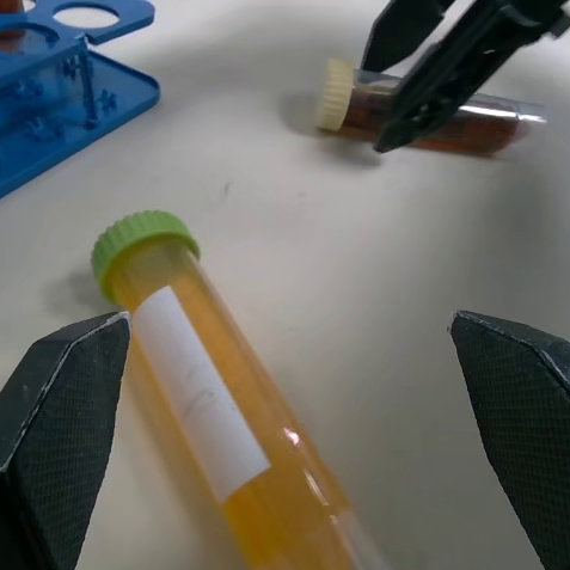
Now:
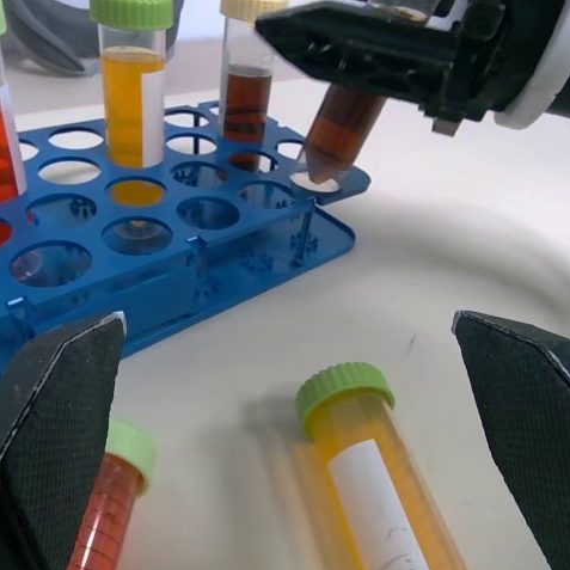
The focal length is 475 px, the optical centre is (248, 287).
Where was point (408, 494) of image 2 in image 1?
[209, 330]
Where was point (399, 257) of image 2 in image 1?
[210, 101]
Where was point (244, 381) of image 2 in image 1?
[40, 263]
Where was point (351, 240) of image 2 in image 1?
[155, 91]
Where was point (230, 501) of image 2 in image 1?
hidden
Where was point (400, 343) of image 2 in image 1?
[215, 189]
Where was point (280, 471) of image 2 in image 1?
hidden
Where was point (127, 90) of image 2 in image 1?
out of view
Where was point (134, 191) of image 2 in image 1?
out of view
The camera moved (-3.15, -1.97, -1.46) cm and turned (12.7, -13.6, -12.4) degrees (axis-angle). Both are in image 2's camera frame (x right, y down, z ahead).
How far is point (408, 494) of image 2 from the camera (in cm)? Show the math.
Same point in image 1: (209, 330)
Lens distortion: small
Corrected for the turn = (209, 330) rotated by (-12.7, 13.6, 12.4) degrees = (302, 443)
Disparity in x = 302 - 408 = -106 px
Pixels from centre = 302 - 248 = 54 px
Depth = (focal length · move right - pixels from centre · move ahead) / disparity = (475 · (-3.15) - 54 · (-1.46)) / (-106) = (-1496.25 - (-78.84)) / (-106) = -1417.41 / (-106) = 13.4 cm
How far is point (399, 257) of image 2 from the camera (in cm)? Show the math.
Same point in image 1: (210, 101)
Lens distortion: small
Corrected for the turn = (210, 101) rotated by (-12.7, 13.6, 12.4) degrees = (350, 220)
Disparity in x = 350 - 399 = -49 px
Pixels from centre = 350 - 248 = 102 px
Depth = (focal length · move right - pixels from centre · move ahead) / disparity = (475 · (-3.15) - 102 · (-1.46)) / (-49) = (-1496.25 - (-148.92)) / (-49) = -1347.33 / (-49) = 27.5 cm
